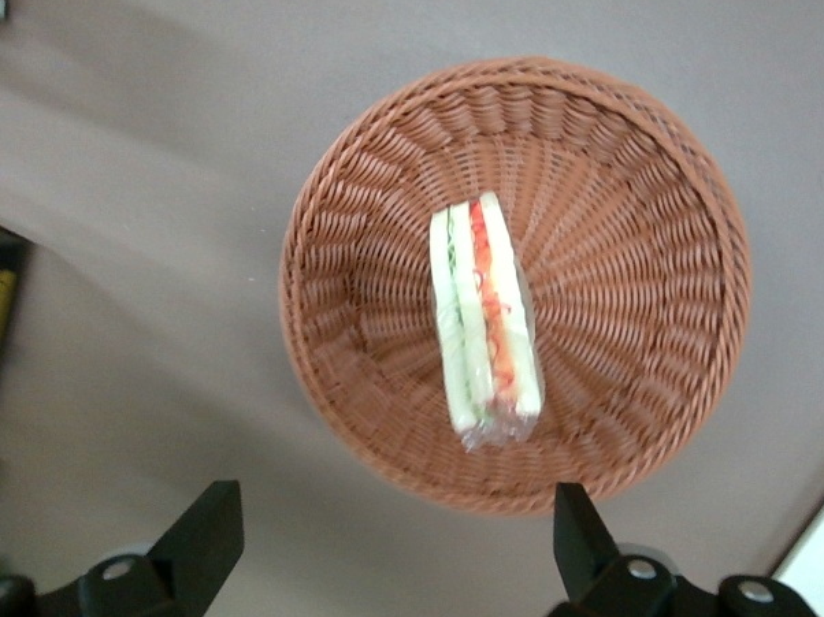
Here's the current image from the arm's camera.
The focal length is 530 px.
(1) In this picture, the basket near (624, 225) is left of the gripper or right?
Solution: right
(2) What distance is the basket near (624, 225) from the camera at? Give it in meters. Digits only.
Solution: 0.350
